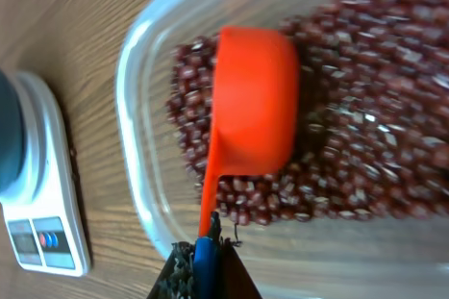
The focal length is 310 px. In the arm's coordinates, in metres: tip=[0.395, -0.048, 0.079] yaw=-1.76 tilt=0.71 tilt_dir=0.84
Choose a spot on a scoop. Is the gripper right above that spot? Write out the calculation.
Scoop: pixel (256, 92)
Spot straight below the gripper: (290, 213)
Gap right in the picture ≈ -0.001 m
Gap up in the picture ≈ 0.052 m
Picture right, in the arm's axes = (cos(yaw), sin(yaw)) = (cos(-1.76), sin(-1.76)) = (-0.188, -0.982)
Picture up, in the arm's axes = (-sin(yaw), cos(yaw)) = (0.982, -0.188)
Move = gap right × picture right + gap up × picture up = -0.001 × (-0.188, -0.982) + 0.052 × (0.982, -0.188) = (0.051, -0.009) m
New position = tip + move = (0.395, -0.048) + (0.051, -0.009) = (0.446, -0.057) m
Length of the move = √(0.051² + (-0.009)²) = 0.052 m
Lined up (within 0.02 m)? 0.052 ≥ 0.02, so no
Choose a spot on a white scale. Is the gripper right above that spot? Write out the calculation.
White scale: pixel (37, 200)
Spot straight below the gripper: (290, 213)
Gap right in the picture ≈ -0.277 m
Gap up in the picture ≈ -0.044 m (measured parallel to the ground, though from here the point appears above the landing spot)
Picture right, in the arm's axes = (cos(yaw), sin(yaw)) = (cos(-1.76), sin(-1.76)) = (-0.188, -0.982)
Picture up, in the arm's axes = (-sin(yaw), cos(yaw)) = (0.982, -0.188)
Move = gap right × picture right + gap up × picture up = -0.277 × (-0.188, -0.982) + (-0.044) × (0.982, -0.188) = (0.009, 0.280) m
New position = tip + move = (0.395, -0.048) + (0.009, 0.280) = (0.404, 0.232) m
Length of the move = √(0.009² + 0.280²) = 0.280 m
Lined up (within 0.02 m)? 0.280 ≥ 0.02, so no
